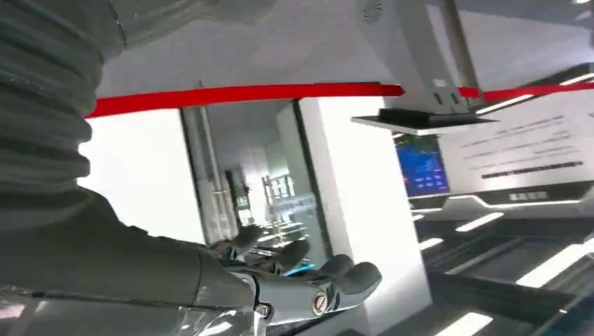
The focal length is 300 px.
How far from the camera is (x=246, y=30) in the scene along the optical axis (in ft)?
6.642

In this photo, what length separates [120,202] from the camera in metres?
2.408

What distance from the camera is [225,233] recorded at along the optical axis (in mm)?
2860

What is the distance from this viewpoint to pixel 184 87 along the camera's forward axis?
2662 mm
